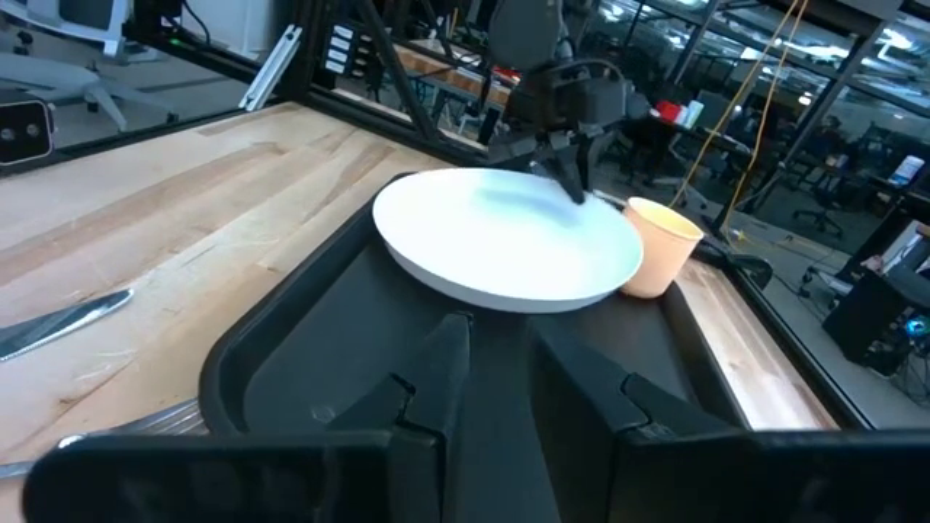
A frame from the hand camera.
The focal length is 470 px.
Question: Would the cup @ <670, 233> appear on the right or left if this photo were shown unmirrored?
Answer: Right.

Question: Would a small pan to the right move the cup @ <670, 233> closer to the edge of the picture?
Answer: No.

